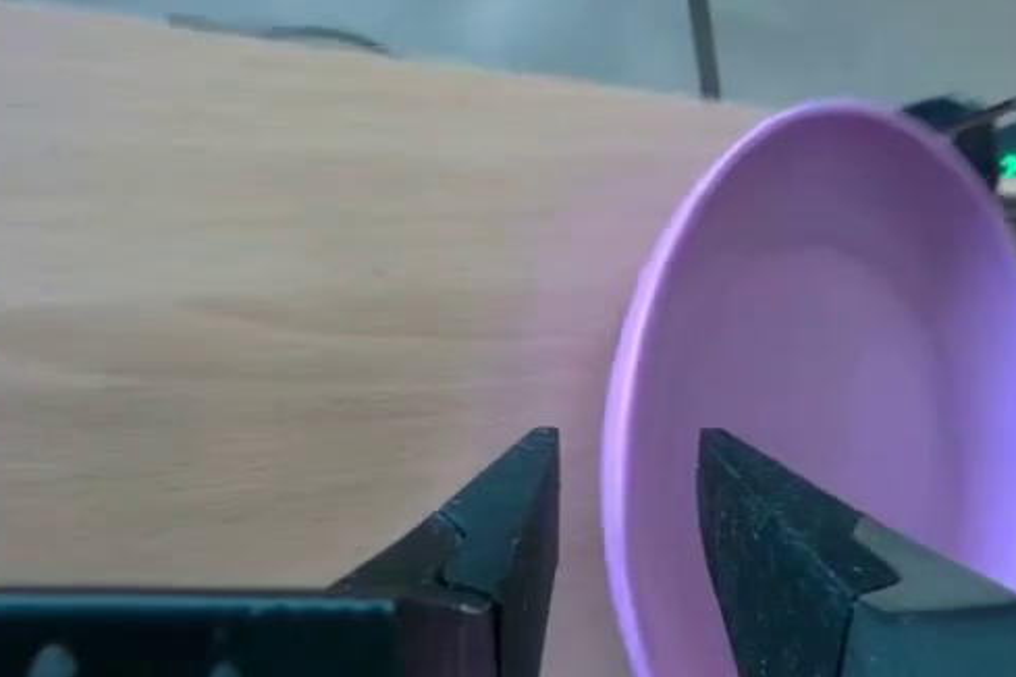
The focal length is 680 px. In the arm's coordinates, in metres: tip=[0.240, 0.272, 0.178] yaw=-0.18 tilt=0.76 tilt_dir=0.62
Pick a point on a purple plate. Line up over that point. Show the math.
Purple plate: pixel (836, 333)
Going straight down, the gripper lands at: (597, 459)
Offset right in the picture ≈ 0.100 m
Offset up in the picture ≈ 0.037 m
Picture right, in the arm's axes = (cos(yaw), sin(yaw)) = (cos(-0.18), sin(-0.18)) = (0.984, -0.179)
Picture up, in the arm's axes = (-sin(yaw), cos(yaw)) = (0.179, 0.984)
Move = offset right · picture right + offset up · picture up = 0.100 · (0.984, -0.179) + 0.037 · (0.179, 0.984) = (0.105, 0.019) m
Target = tip + move = (0.240, 0.272) + (0.105, 0.019) = (0.345, 0.291) m
Distance to move = √(0.105² + 0.019²) = 0.107 m
Lined up already (within 0.02 m)? 0.107 ≥ 0.02, so no
